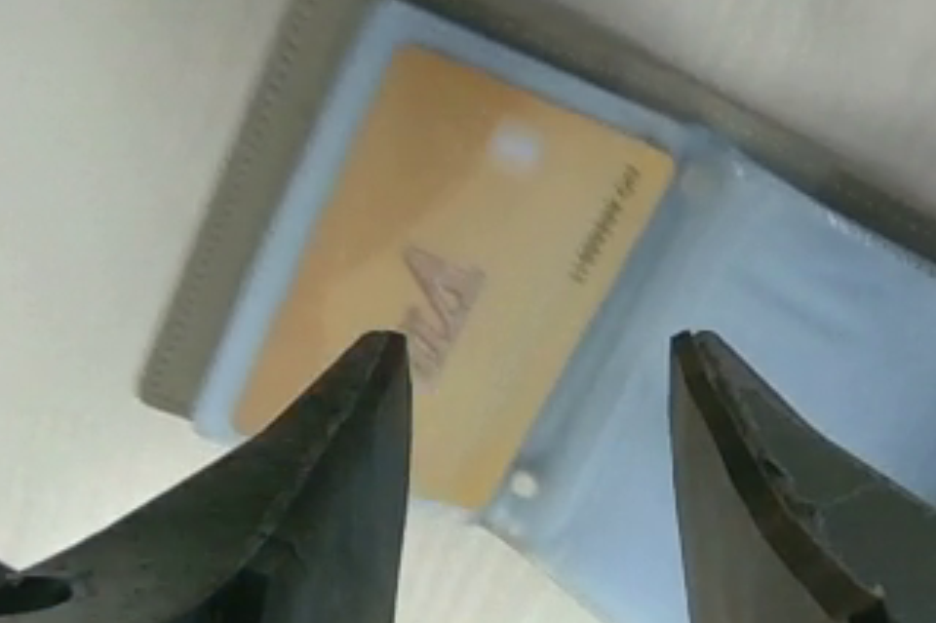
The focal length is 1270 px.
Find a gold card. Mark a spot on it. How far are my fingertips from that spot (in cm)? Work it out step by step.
Where the fingertips would meet: at (535, 355), depth ≈ 15.0 cm
Gold card: at (498, 194), depth ≈ 22.3 cm
Ahead = object depth − fingertip depth = 22.3 − 15.0 = 7.3 cm
Right of the fingertips ≈ -0.7 cm
Down from the fingertips ≈ -2.0 cm
Straight-line distance = √(ahead² + right² + down²) = √(7.3² + (-0.7)² + (-2.0)²) = 7.6 cm
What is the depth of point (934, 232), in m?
0.227
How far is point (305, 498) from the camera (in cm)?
9.3
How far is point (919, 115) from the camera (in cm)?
22.2
